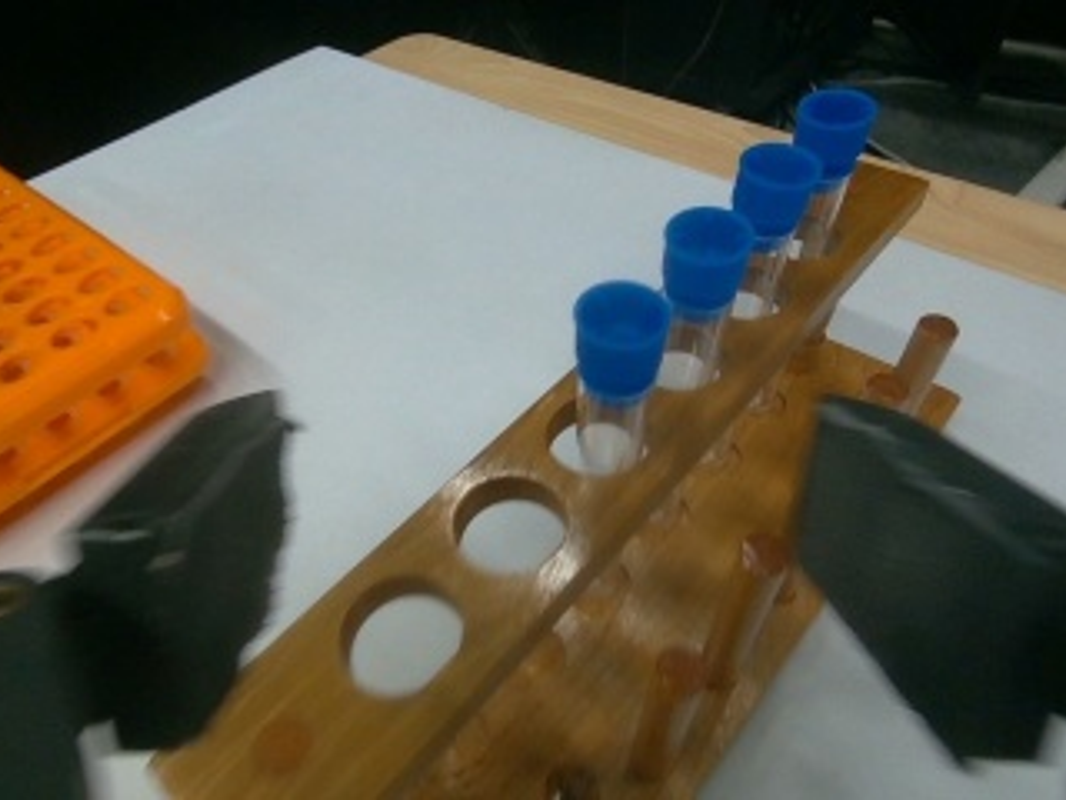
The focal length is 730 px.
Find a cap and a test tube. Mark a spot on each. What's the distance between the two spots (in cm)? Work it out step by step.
Cap: at (781, 171), depth ≈ 15.3 cm
Test tube: at (617, 311), depth ≈ 12.7 cm
Difference across the image ≈ 5.2 cm
Depth difference = 15.3 - 12.7 = 2.6 cm
Straight-line distance = √(difference across the image² + depth difference²) = √(5.2² + 2.6²) = 5.8 cm
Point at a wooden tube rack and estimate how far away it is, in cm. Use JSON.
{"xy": [514, 725], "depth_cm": 18.5}
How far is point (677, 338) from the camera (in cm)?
15.2
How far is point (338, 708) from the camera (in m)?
0.123
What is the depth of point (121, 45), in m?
1.051
